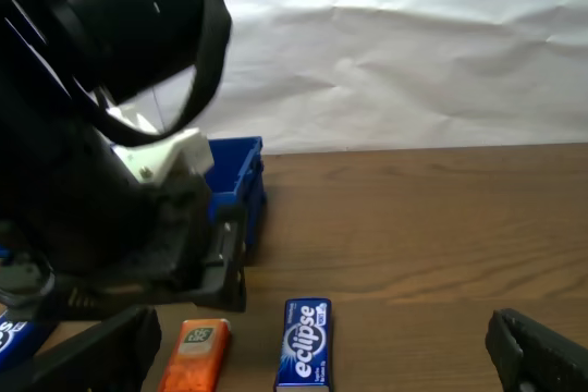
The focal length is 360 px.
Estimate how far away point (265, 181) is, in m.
0.540
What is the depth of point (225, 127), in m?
0.590
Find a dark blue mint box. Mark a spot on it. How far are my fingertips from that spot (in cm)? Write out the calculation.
Where the fingertips would meet: at (326, 309), depth: about 9.9 cm
Dark blue mint box: at (304, 374), depth: about 24.2 cm
Forward = object depth - fingertip depth = 24.2 - 9.9 = 14.3 cm
Right of the fingertips: about -1.5 cm
Down from the fingertips: about 8.9 cm
Straight-line distance = sqrt(forward^2 + right^2 + down^2) = sqrt(14.3^2 + (-1.5)^2 + 8.9^2) = 16.9 cm
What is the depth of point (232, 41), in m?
0.518
